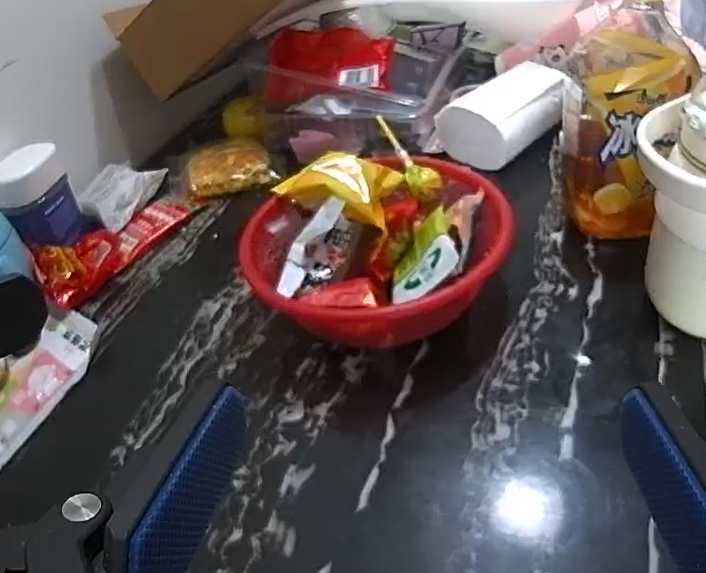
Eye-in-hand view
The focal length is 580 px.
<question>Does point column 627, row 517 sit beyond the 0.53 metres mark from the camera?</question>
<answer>no</answer>
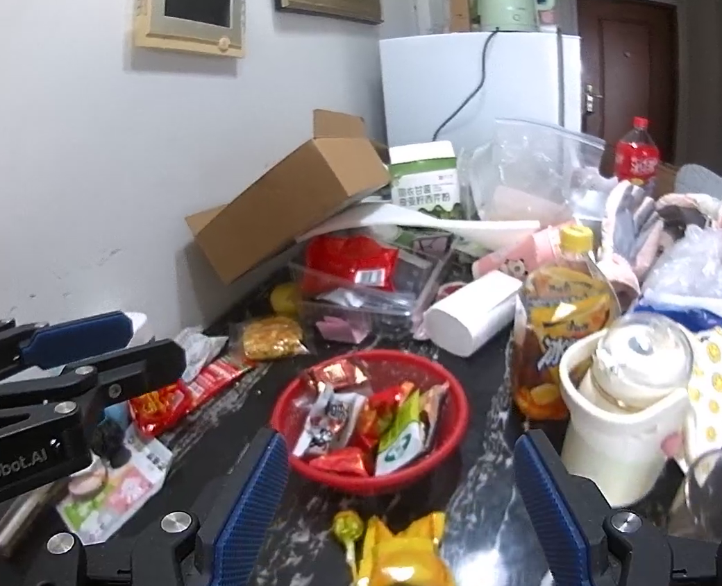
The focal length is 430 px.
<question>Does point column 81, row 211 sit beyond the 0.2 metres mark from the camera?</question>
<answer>yes</answer>
